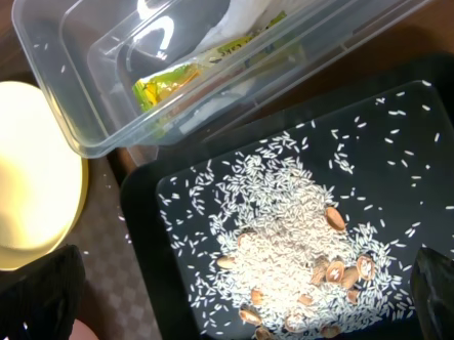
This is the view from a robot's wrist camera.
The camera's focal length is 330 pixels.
Which way is the yellow plate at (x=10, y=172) from the gripper, left or right?
=> The yellow plate? left.
Which way is the black tray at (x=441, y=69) from the gripper, left or right?
=> The black tray? right.
vertical gripper-frame offset to the black tray?
=> Moving 3 centimetres up aligns it.
what depth is the yellow plate at
=> 34 centimetres, roughly.
